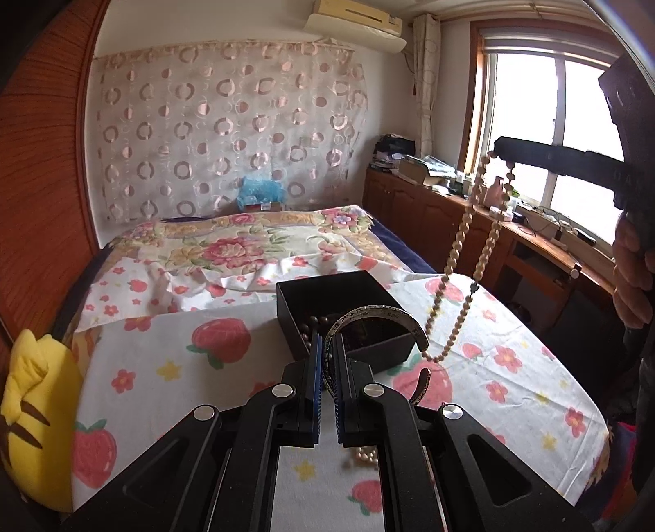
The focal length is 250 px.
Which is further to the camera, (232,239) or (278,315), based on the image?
(232,239)

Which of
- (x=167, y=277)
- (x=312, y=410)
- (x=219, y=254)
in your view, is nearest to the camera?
(x=312, y=410)

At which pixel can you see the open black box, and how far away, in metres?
(328, 287), 0.330 metres

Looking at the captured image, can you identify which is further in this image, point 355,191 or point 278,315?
point 355,191

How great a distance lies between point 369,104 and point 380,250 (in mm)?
1570

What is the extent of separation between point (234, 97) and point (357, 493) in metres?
2.131

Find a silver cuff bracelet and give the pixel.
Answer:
(381, 313)

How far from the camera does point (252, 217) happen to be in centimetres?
133.2

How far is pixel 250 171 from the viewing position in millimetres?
1850

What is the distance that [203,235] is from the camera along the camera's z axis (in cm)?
112.9

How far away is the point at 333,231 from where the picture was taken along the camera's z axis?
1.313 m

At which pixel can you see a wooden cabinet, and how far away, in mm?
(430,213), 1613 mm

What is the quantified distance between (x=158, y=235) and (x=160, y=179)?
2.864 ft

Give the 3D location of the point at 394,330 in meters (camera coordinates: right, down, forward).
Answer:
(0.082, 0.063, 0.297)

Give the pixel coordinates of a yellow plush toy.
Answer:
(37, 413)

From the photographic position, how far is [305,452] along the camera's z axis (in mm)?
185

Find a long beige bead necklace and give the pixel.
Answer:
[459, 242]

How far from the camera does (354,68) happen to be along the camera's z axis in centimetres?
159.0

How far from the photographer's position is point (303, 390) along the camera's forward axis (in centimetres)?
8.1

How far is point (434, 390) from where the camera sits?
0.252m

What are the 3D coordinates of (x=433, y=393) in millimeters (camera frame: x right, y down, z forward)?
(121, 131, 248)

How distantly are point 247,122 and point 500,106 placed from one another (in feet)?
6.641
